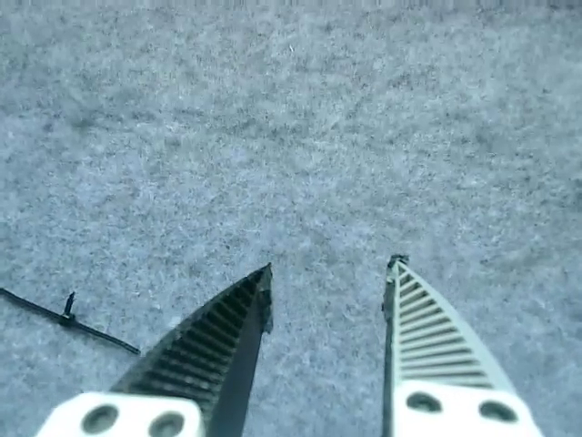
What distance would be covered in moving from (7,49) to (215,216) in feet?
0.46

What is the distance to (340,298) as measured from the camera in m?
0.17

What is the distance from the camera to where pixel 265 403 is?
0.529 feet

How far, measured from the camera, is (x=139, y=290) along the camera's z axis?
0.573 feet

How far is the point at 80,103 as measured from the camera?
0.20 metres

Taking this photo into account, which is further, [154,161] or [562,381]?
[154,161]

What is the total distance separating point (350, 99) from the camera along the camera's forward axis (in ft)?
0.61

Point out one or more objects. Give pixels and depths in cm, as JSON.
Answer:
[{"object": "desk", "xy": [291, 118], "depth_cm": 18.5}]

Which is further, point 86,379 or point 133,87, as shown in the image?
point 133,87

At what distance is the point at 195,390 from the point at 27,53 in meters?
0.20

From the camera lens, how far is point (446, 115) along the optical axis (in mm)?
180

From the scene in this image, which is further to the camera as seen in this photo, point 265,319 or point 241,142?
point 241,142

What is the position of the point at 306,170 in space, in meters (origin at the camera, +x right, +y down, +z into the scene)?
(0.007, -0.021, 0.180)

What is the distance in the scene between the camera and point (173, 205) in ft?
0.60

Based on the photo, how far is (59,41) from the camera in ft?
0.67

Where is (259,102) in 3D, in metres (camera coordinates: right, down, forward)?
(-0.014, -0.053, 0.188)

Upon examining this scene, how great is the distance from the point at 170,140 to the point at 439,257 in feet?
0.42

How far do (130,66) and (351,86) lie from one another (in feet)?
0.35
